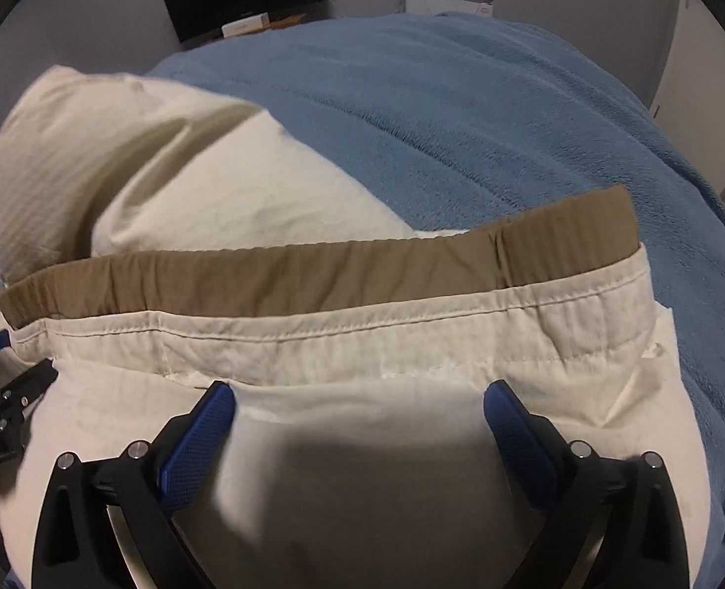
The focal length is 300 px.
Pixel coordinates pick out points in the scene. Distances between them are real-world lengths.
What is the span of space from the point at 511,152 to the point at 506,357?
6.08 inches

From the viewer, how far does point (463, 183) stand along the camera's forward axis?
17.6cm

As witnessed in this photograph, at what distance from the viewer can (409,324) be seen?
11.4 centimetres

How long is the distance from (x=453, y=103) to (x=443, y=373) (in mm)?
225

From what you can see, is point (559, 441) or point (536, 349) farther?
point (536, 349)

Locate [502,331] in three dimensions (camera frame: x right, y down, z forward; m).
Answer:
(0.054, 0.014, 0.111)

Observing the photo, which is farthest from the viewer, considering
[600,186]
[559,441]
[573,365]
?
[600,186]

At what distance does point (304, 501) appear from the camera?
8.3cm

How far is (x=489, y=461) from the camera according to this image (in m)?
0.090

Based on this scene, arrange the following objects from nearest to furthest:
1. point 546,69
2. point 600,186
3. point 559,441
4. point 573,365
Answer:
point 559,441, point 573,365, point 600,186, point 546,69

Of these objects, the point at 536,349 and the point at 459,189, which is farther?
the point at 459,189

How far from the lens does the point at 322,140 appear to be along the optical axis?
200mm

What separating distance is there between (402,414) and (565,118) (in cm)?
27.2

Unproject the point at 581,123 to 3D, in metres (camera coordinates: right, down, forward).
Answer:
(0.193, -0.152, 0.188)

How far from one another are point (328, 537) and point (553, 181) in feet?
0.757

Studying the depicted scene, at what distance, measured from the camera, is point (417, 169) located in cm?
18.4

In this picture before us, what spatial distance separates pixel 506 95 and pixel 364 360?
265 millimetres

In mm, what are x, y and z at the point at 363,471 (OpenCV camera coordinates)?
(0, 59, 91)

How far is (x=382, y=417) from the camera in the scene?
10.4 cm

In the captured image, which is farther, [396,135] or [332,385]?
[396,135]

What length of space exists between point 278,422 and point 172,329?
62mm

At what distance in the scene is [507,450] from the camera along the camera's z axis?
0.085 metres

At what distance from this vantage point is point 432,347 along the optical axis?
0.373ft
